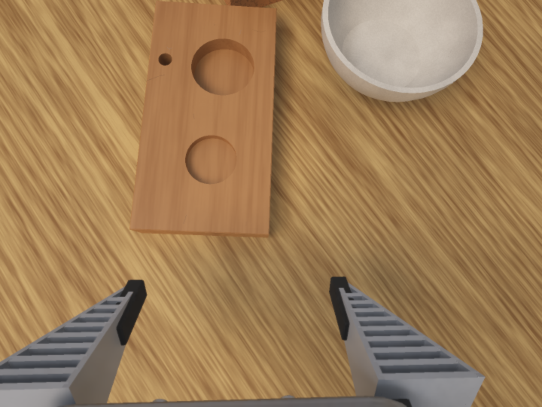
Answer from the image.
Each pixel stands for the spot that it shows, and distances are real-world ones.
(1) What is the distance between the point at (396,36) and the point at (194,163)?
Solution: 0.162 m
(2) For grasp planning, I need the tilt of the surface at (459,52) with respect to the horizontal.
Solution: 71°
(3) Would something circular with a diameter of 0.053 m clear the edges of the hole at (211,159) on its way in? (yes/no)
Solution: no
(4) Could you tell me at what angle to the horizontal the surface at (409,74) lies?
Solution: 0°
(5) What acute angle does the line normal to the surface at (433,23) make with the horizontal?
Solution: 35°
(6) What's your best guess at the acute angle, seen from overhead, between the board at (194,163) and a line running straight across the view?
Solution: 88°
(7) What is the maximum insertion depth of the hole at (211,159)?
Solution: 0.005 m
